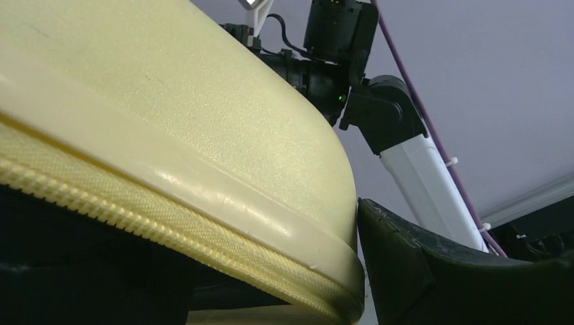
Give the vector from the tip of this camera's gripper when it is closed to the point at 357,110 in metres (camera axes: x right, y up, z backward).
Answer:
(0.071, 0.071, -0.135)

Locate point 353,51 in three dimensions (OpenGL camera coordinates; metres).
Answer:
(0.065, 0.111, -0.284)

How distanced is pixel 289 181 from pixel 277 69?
0.219 meters

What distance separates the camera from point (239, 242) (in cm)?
7.0

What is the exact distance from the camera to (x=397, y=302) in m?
0.094

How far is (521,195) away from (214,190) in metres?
0.793

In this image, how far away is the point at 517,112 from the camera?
0.563 m

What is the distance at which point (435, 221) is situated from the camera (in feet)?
1.082

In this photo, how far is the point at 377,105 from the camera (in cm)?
27.9

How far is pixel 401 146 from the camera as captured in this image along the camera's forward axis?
0.298 m

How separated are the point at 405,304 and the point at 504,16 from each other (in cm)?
58.9

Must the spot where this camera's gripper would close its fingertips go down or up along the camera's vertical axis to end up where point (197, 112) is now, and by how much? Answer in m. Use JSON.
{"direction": "up", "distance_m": 0.032}

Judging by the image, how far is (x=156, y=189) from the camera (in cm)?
6.1

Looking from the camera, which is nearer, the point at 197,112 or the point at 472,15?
the point at 197,112

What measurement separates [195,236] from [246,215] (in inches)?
0.52

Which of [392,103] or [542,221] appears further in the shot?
[542,221]

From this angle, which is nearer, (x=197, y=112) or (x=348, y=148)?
(x=197, y=112)

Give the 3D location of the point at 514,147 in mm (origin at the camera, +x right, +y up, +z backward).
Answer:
(471, 34, -596)

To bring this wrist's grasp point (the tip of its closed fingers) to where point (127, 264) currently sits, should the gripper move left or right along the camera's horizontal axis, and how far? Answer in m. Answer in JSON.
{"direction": "left", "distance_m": 0.038}

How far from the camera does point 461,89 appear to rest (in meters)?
0.550

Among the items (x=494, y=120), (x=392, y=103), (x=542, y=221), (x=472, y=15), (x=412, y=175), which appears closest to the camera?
(x=392, y=103)

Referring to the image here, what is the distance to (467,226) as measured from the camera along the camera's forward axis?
324 millimetres

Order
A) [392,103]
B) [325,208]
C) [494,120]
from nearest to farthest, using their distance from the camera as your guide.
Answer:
[325,208]
[392,103]
[494,120]

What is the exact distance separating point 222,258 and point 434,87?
59.3 centimetres

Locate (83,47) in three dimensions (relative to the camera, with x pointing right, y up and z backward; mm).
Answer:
(-47, 27, -68)

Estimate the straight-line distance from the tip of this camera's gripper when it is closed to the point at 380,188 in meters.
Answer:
0.585

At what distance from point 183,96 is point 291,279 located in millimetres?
58
